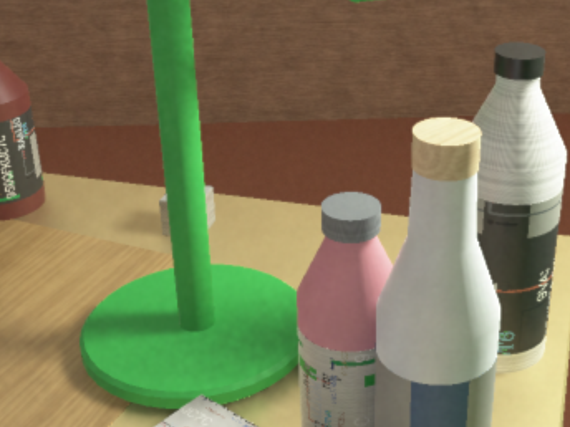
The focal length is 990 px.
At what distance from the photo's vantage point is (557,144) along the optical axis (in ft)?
1.909

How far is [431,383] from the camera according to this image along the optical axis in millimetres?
457

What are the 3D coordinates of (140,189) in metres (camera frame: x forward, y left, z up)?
(0.892, 0.126, 0.021)

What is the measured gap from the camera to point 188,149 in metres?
0.612

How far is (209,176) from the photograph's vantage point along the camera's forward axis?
2959mm

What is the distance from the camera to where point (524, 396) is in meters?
0.621

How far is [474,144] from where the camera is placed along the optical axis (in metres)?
0.418

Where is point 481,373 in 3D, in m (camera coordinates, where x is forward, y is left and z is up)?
(0.461, -0.093, -0.076)

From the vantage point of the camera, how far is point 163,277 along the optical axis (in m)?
0.737

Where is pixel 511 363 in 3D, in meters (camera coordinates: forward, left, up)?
(0.639, -0.148, -0.099)

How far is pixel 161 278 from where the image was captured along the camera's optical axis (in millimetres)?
735

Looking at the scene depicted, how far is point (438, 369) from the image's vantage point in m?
0.452
